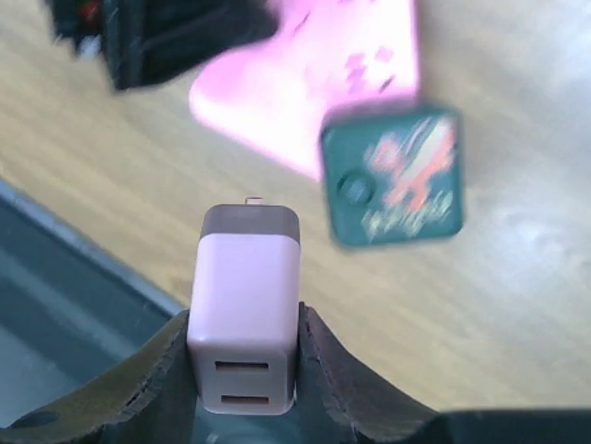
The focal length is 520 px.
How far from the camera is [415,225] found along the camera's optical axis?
8.63 inches

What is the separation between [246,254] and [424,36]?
198 millimetres

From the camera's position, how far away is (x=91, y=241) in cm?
39.7

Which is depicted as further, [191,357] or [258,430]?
[258,430]

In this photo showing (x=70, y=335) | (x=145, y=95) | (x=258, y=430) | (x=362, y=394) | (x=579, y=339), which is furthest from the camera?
(x=70, y=335)

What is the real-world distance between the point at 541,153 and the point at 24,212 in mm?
371

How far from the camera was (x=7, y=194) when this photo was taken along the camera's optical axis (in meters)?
0.407

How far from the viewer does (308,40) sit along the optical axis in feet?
0.837

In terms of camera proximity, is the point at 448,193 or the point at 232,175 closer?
the point at 448,193

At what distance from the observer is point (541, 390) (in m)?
0.324

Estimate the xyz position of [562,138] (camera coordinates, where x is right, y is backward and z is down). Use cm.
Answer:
(13.5, -27.3, -4.2)

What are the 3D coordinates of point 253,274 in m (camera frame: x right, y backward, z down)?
(-0.010, -0.124, 0.013)

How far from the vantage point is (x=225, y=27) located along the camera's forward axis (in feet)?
0.737

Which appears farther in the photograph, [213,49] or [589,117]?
[589,117]

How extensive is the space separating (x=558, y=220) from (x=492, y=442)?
286 mm

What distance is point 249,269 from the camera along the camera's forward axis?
0.410 ft

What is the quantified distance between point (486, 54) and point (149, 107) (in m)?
0.205

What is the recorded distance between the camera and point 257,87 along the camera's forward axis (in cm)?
26.6

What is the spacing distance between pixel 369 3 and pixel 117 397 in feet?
0.712

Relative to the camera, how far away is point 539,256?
0.297 m

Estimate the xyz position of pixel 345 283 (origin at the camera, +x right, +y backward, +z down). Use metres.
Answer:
(0.032, -0.342, 0.041)

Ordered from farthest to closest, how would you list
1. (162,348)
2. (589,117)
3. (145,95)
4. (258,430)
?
(258,430)
(145,95)
(589,117)
(162,348)

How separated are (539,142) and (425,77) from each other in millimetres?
68
